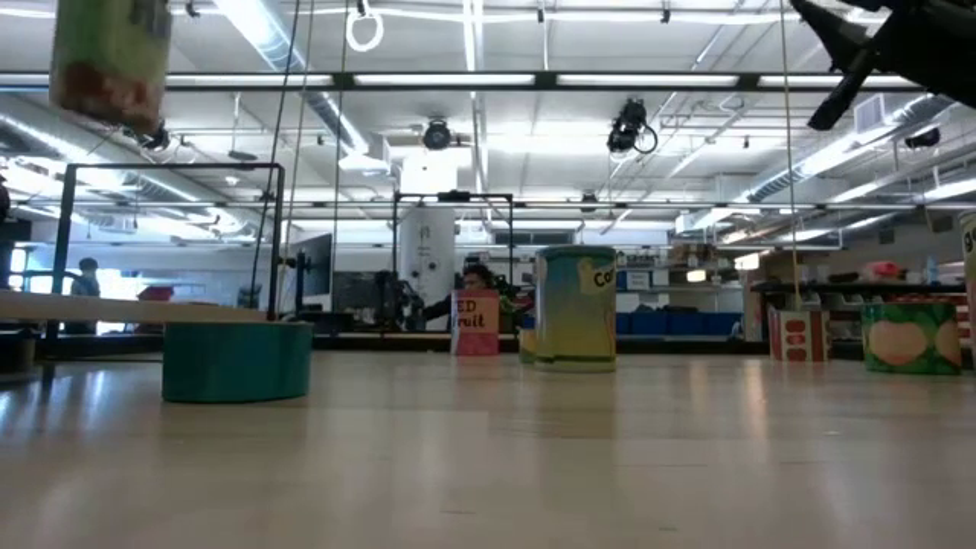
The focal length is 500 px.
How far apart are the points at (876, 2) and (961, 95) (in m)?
0.10
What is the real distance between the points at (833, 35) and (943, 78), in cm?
8.9
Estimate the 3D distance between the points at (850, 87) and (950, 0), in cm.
8.6
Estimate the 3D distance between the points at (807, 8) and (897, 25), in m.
0.07
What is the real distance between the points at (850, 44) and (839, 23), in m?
0.04
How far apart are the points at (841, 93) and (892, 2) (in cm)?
8.4
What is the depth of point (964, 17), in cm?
38.4
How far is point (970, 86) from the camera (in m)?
0.39
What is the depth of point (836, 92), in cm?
46.9
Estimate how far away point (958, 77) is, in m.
0.39
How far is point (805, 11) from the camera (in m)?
0.45
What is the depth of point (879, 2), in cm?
39.8
